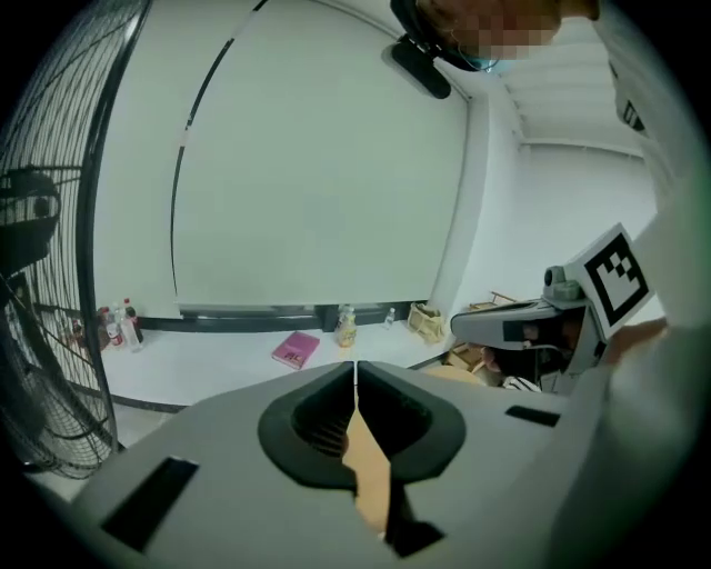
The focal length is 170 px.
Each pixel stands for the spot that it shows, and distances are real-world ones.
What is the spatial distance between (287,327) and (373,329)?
0.616m

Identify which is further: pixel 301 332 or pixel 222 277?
pixel 301 332

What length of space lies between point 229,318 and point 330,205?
0.868 meters

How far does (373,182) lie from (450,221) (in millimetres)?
781

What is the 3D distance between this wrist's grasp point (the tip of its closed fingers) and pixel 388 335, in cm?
116.4

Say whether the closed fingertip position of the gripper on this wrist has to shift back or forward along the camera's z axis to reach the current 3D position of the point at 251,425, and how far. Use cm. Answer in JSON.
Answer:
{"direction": "back", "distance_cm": 6.6}

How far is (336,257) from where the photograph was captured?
858mm

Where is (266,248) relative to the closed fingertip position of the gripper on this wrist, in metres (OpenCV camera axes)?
(-0.405, -0.206, 0.573)

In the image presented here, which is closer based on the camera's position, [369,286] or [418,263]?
[369,286]

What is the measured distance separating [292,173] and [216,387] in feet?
3.232

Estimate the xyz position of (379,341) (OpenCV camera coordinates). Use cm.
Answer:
(16.0, 40.1, 109.8)

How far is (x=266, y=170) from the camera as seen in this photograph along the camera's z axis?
570 millimetres

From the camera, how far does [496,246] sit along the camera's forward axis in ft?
4.443

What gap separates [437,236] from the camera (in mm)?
1185

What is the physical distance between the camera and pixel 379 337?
45.03 inches

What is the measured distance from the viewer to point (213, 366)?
0.572 meters

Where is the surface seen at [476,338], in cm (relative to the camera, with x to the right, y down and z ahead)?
(12.0, 5.6, 14.3)

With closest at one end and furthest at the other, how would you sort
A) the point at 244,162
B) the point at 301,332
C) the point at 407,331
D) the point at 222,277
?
the point at 244,162 → the point at 222,277 → the point at 301,332 → the point at 407,331

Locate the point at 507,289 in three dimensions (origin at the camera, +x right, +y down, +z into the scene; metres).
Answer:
(2.211, 0.097, 1.965)

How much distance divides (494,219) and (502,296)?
3.088 ft

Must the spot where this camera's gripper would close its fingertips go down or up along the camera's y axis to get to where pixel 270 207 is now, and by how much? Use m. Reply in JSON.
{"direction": "up", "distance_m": 0.376}

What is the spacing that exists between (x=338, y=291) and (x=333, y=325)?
0.258 meters

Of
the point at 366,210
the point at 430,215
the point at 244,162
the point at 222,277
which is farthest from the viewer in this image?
the point at 430,215

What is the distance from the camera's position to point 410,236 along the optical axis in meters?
1.055

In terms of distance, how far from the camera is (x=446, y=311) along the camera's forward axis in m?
1.304

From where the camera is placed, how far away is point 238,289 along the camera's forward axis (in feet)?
2.219

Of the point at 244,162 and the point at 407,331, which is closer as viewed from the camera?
the point at 244,162
